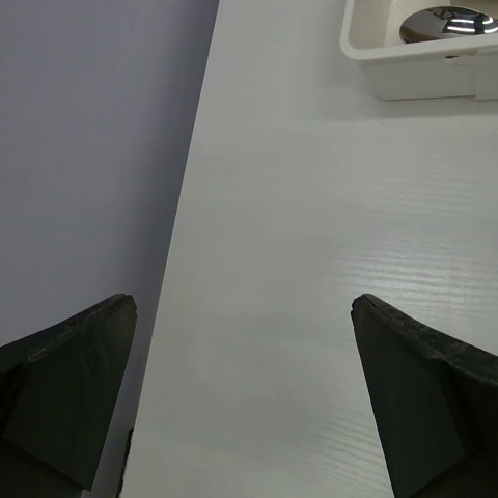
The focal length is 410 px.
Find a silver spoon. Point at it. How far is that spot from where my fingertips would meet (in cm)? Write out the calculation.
Where the fingertips would meet: pixel (241, 299), depth ≈ 14.9 cm
Silver spoon: pixel (437, 23), depth ≈ 24.1 cm
Forward = object depth - fingertip depth = 24.1 - 14.9 = 9.2 cm
Right of the fingertips ≈ 11.4 cm
Down from the fingertips ≈ -15.5 cm
Total distance = sqrt(forward^2 + right^2 + down^2) = sqrt(9.2^2 + 11.4^2 + (-15.5)^2) = 21.3 cm
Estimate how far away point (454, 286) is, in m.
0.237
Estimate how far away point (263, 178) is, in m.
0.308
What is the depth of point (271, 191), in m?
0.303
